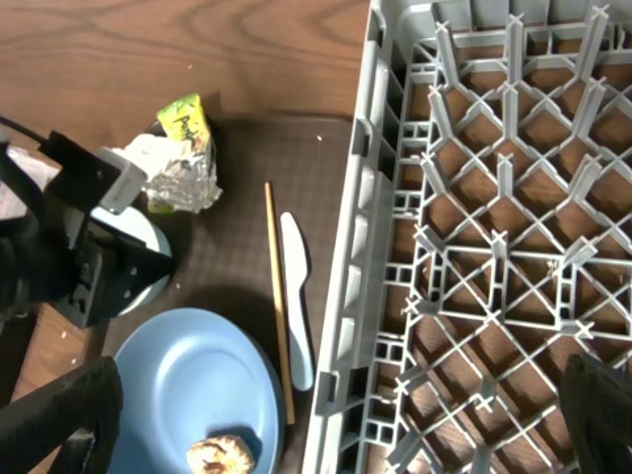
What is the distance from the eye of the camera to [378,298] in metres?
0.368

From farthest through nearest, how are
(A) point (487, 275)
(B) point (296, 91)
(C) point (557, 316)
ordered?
(B) point (296, 91)
(A) point (487, 275)
(C) point (557, 316)

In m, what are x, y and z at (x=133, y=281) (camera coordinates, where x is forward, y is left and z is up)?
(0.366, 0.151, -0.037)

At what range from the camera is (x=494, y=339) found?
0.339m

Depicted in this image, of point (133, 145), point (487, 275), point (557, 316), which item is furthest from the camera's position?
point (133, 145)

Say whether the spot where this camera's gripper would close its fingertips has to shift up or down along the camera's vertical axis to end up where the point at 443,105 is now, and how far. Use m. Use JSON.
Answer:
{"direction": "up", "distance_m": 0.136}

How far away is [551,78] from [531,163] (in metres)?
0.078

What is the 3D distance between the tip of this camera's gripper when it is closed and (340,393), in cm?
23.7

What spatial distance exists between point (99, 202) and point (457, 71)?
0.311 metres

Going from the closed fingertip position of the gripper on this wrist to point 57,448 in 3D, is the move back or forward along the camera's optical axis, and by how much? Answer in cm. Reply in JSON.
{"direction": "back", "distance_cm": 2.7}

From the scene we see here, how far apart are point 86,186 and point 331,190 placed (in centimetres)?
21.2

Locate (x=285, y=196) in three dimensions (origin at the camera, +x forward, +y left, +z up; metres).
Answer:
(0.449, 0.031, 0.042)

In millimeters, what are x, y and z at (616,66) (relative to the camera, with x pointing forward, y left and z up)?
(334, -249, 141)

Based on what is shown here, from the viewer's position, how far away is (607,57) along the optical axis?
1.093 feet

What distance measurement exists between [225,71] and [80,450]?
0.509m

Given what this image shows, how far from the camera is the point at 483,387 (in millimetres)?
292

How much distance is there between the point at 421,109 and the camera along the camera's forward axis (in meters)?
0.401

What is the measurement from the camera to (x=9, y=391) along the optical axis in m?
0.557

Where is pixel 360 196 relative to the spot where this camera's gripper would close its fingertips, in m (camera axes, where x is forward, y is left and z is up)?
(0.234, -0.029, 0.065)

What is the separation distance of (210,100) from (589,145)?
407mm

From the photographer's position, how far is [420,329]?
36.6 cm

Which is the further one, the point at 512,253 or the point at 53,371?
the point at 53,371

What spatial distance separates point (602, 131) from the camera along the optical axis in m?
0.332

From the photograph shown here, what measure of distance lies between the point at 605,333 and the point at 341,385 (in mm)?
198

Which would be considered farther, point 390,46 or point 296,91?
point 296,91

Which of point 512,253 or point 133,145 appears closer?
point 512,253

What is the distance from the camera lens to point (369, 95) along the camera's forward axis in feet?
1.077
